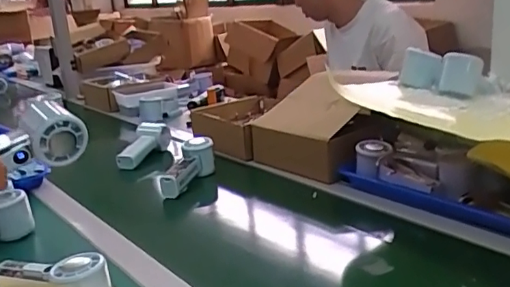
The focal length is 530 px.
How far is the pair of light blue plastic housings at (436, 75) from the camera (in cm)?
86.2
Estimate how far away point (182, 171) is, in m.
0.90
